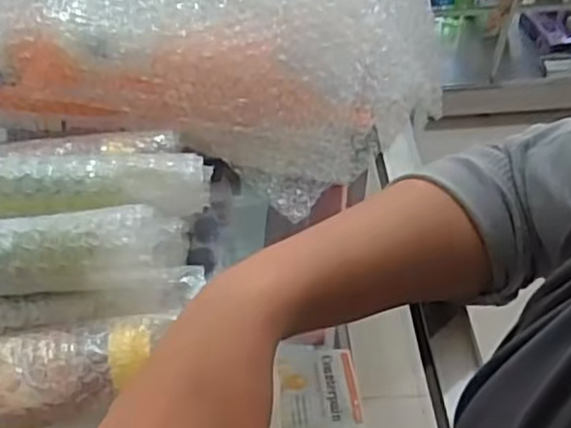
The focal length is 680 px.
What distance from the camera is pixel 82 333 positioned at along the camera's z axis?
0.363 m

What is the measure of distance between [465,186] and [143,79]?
229 millimetres

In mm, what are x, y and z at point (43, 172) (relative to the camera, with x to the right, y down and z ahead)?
(-148, -26, 409)

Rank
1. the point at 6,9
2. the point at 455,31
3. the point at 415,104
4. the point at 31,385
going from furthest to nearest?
1. the point at 455,31
2. the point at 415,104
3. the point at 6,9
4. the point at 31,385

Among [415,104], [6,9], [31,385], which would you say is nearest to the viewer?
[31,385]

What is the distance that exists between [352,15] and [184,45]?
0.131 m

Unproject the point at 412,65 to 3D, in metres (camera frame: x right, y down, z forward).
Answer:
(0.099, -0.116, 0.536)

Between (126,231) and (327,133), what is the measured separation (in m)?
0.176

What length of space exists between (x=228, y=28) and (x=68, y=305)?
223 mm

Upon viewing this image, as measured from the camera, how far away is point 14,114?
0.485m

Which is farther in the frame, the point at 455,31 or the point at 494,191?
the point at 455,31

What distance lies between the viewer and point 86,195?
409 mm

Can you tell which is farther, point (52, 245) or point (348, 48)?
point (348, 48)

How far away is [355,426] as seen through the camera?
584mm

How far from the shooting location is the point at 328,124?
1.576ft

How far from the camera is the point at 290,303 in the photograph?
29.7 cm

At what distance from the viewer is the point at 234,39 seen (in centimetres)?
47.6

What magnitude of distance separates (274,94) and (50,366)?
23.5cm

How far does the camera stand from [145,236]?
14.33 inches

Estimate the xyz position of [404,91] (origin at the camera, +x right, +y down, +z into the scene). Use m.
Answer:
(0.090, -0.094, 0.520)

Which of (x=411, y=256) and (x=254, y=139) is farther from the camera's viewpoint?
(x=254, y=139)

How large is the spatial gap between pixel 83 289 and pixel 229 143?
0.153m

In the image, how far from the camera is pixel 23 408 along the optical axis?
34.3 cm
